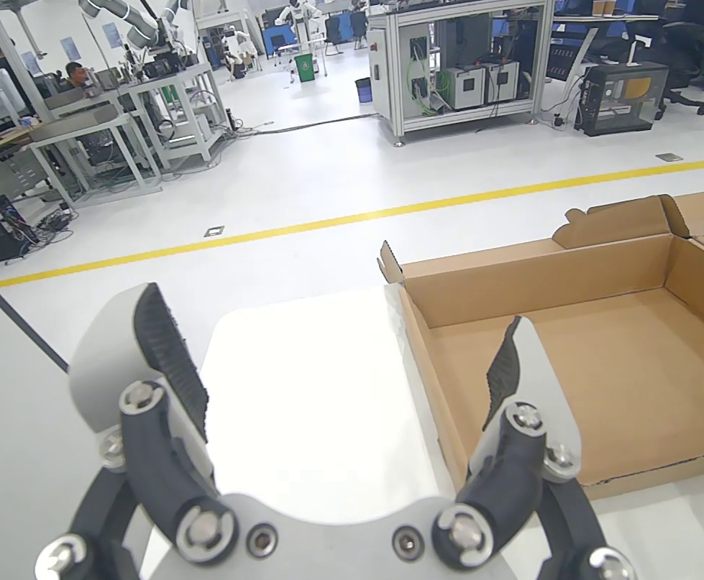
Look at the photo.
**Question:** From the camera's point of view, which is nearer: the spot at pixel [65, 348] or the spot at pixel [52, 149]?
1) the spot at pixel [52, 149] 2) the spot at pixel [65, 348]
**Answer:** 2

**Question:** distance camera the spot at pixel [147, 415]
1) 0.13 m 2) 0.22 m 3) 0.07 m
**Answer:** 3

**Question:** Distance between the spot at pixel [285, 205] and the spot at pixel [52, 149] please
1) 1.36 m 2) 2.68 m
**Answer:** 2

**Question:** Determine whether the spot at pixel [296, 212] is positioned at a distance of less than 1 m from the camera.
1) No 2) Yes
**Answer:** 1

